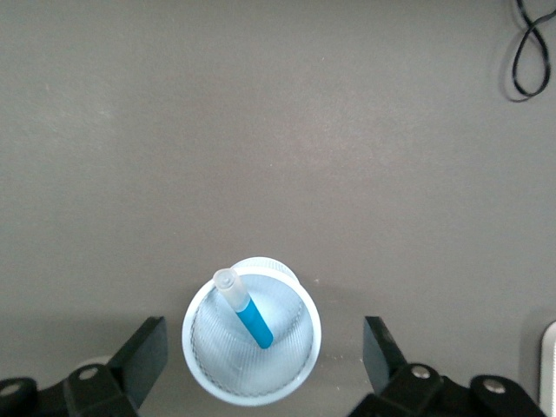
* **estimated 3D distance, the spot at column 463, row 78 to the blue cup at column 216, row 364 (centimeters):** 35
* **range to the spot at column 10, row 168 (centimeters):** 30
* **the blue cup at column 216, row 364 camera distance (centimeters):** 23
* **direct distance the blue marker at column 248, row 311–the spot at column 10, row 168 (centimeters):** 26
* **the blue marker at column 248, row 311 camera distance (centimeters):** 23
